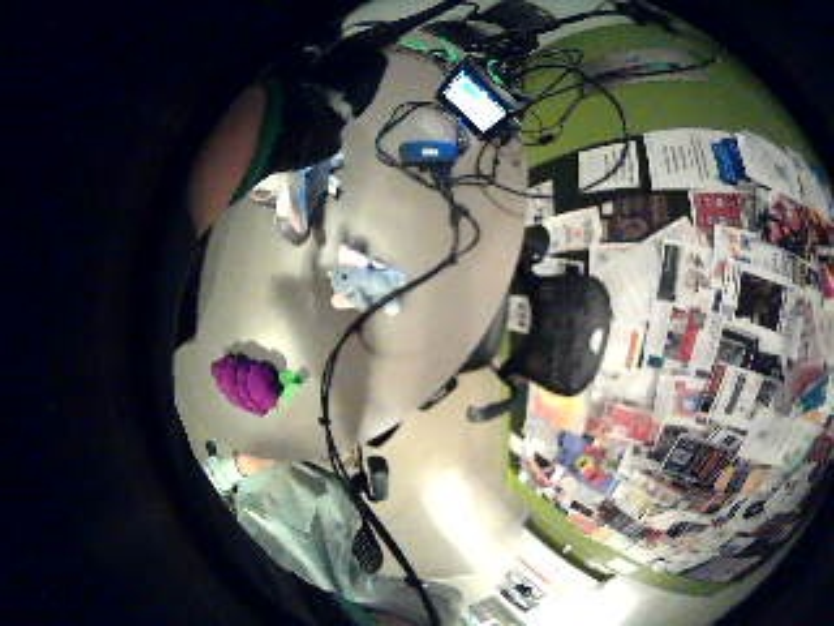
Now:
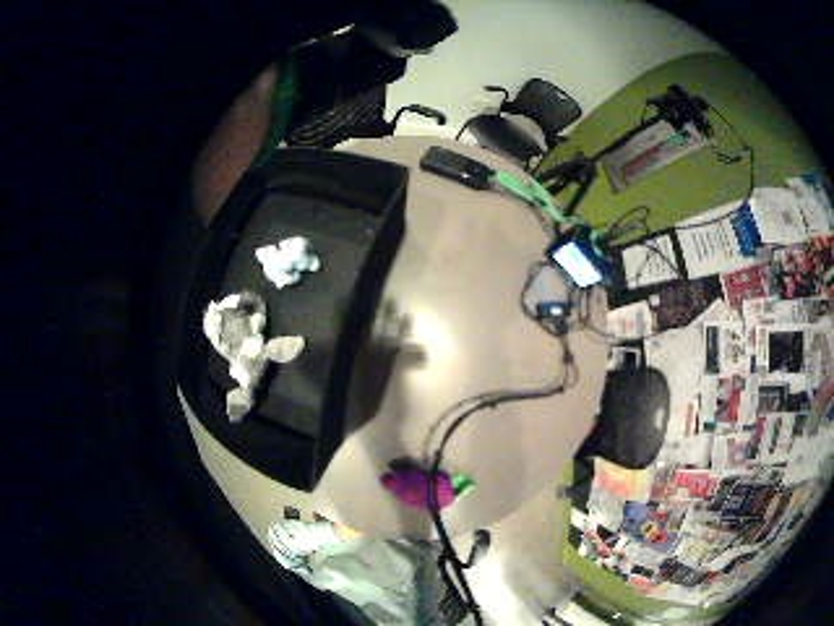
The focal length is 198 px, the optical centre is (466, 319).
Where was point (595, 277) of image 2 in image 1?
[497, 115]
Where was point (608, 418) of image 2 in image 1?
[536, 330]
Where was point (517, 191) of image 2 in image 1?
[419, 51]
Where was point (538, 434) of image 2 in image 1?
[402, 318]
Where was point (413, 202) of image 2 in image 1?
out of view
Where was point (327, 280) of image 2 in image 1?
out of view
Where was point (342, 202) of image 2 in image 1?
out of view
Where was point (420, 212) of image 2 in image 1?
out of view
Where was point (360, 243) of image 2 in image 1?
out of view
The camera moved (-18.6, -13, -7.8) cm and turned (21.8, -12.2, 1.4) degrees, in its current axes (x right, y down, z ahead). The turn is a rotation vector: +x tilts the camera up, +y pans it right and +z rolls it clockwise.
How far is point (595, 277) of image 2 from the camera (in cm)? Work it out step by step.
In image 1: (497, 115)
Lens distortion: too large to triangulate
Depth by eye ≈ 37.6 cm
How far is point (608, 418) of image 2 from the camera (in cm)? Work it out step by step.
In image 1: (536, 330)
Lens distortion: too large to triangulate
Depth by eye ≈ 59.4 cm
